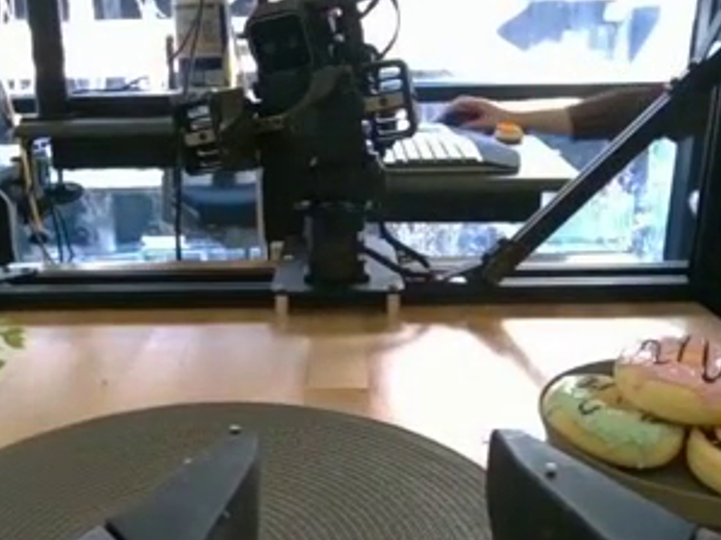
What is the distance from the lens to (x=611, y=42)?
3.098m

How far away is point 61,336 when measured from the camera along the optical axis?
0.695 metres

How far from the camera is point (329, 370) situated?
2.051 feet

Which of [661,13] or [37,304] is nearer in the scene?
[37,304]

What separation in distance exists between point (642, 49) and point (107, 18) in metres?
2.383

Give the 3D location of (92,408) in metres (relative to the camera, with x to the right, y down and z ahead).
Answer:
(-0.196, 0.102, 0.554)

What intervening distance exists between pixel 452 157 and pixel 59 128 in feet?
1.866

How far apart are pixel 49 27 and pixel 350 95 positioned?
0.742m

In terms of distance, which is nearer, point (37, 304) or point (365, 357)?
point (365, 357)

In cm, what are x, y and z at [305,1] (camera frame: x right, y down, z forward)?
(-4.3, -20.0, 59.7)

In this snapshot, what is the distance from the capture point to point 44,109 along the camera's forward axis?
1162 millimetres

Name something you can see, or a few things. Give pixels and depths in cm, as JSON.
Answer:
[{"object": "black plate", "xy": [719, 509], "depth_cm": 40.5}]

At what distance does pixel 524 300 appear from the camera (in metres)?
0.802

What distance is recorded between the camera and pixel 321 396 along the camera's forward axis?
1.895 ft

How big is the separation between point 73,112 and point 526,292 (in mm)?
746

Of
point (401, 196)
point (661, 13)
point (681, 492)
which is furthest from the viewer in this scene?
point (661, 13)

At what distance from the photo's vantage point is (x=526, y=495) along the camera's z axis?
8.9 cm

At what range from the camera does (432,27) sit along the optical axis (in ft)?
9.948
